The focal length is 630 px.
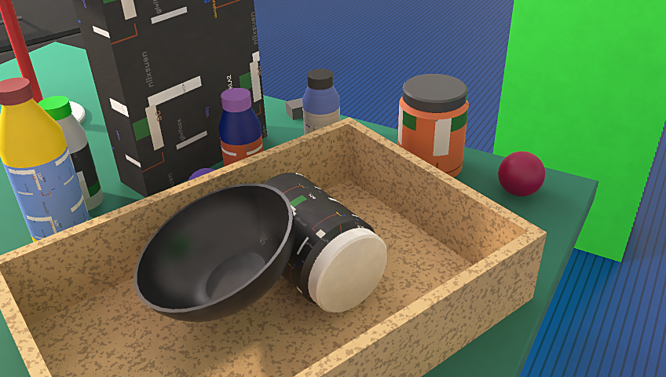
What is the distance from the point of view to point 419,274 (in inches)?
22.95

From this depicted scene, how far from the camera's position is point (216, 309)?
44.8 cm

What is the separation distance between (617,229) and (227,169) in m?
1.633

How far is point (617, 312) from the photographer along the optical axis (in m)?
1.794

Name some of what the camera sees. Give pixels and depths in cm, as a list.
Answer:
- bottle [38,162]: 57.0 cm
- block [294,108]: 83.3 cm
- jar [434,120]: 65.7 cm

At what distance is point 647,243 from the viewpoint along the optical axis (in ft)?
6.695

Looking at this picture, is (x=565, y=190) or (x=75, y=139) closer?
(x=75, y=139)

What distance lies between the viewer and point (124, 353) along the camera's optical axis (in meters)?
0.515

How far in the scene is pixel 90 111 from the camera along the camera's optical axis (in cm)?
87.7

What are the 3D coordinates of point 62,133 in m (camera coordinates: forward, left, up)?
(0.589, 0.255, 0.051)

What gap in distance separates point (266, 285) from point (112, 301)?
18.5cm

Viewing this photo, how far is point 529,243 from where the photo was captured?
19.89 inches

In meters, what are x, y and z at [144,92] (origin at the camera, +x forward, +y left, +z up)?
(0.641, 0.193, 0.098)

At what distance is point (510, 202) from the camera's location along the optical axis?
26.64 inches

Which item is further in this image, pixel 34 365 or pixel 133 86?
pixel 133 86

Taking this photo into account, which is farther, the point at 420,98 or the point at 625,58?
the point at 625,58

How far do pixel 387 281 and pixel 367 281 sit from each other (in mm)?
42

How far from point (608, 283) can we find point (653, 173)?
694mm
